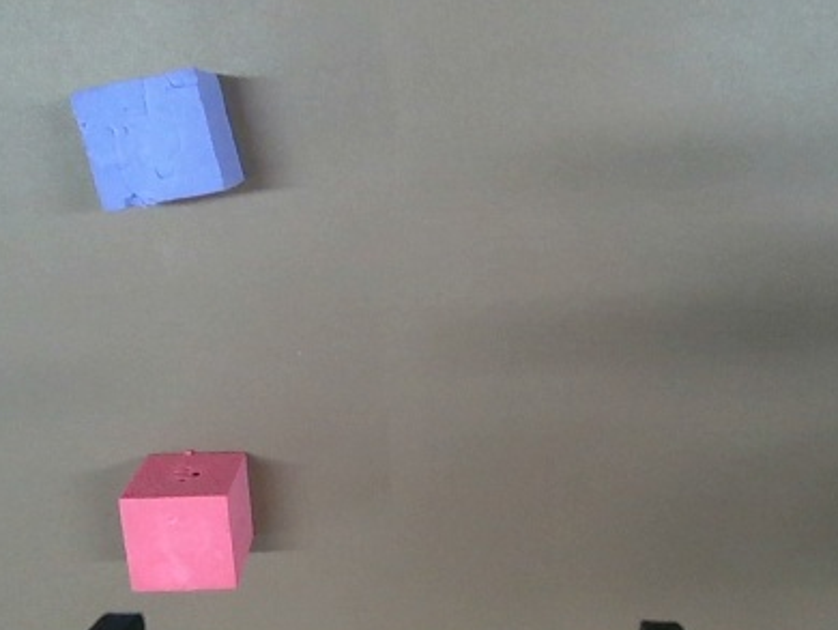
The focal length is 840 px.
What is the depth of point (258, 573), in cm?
54.1
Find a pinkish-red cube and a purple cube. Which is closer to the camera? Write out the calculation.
Pinkish-red cube: pixel (185, 521), depth: about 46.2 cm
Purple cube: pixel (153, 140), depth: about 40.5 cm
Comparison: 40.5 < 46.2
Answer: purple cube
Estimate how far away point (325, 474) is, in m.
0.524
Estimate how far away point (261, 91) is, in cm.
45.6
